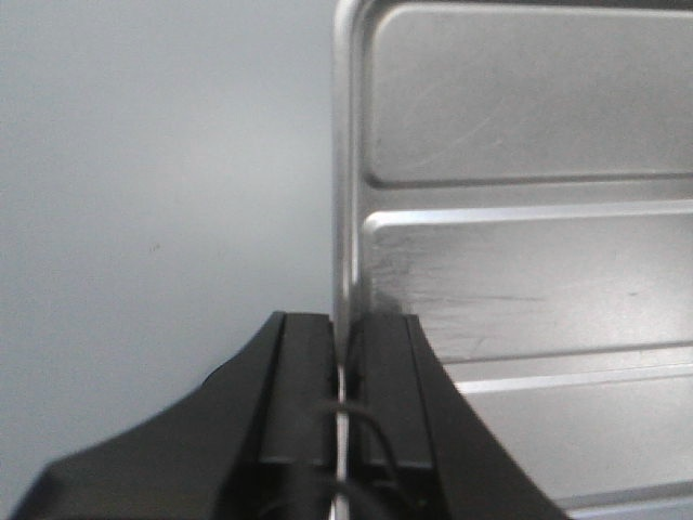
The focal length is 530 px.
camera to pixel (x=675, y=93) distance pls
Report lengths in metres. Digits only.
0.128
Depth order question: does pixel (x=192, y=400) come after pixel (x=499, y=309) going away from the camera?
No.
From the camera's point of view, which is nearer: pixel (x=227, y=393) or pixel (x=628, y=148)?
pixel (x=227, y=393)
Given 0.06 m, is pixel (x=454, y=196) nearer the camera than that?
No.
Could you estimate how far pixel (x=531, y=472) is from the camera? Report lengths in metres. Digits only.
0.146
